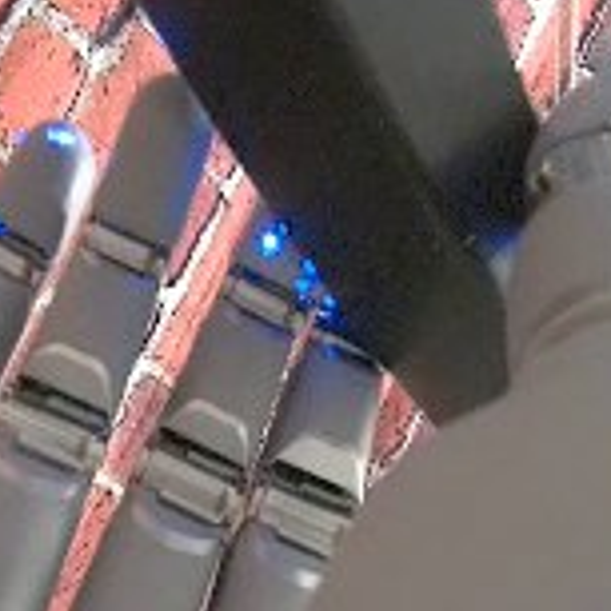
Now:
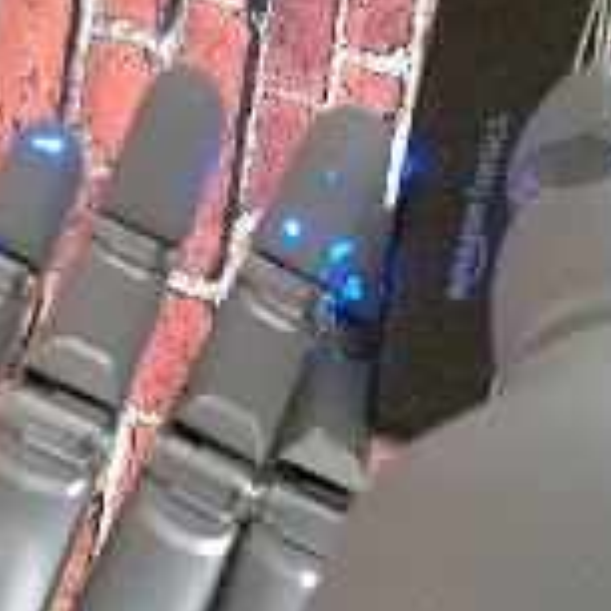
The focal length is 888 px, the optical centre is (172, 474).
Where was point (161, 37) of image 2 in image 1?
[100, 44]
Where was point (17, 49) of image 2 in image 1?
out of view
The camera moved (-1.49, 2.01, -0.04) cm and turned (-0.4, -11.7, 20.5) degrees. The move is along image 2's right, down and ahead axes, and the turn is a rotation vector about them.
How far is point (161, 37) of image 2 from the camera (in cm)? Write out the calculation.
Same point in image 1: (100, 44)
Lens distortion: small, but non-square pixels can throw off triangulation
Estimated depth ≈ 64.7 cm
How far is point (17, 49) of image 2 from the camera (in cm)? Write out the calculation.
Same point in image 1: out of view, so can't triangulate
Estimated depth ≈ 61.5 cm
